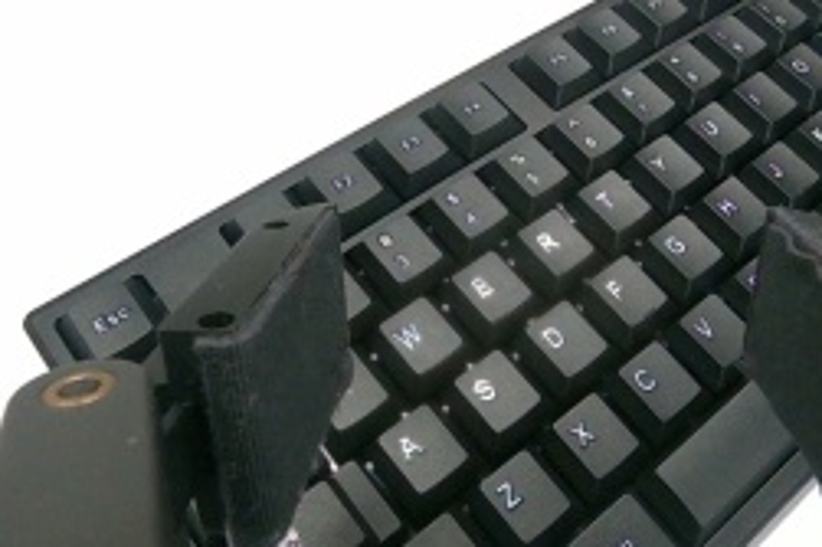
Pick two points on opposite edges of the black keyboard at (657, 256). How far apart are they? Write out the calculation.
Actual size ≈ 13.2 cm
Edges: (534, 35), (791, 495)
Apparent size = √((791 − 534)² + (495 − 35)²) = 527 px
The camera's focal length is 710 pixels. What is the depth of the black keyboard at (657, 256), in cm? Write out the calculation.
Distance = focal length × actual size / apparent size = 710 × 13.2 / 527 = 17.8 cm
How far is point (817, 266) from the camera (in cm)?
9.1
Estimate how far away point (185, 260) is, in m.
0.152
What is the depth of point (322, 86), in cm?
20.1
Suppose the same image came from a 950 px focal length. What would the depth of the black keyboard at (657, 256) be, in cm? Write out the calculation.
Distance = focal length × actual size / apparent size = 950 × 13.2 / 527 = 23.8 cm
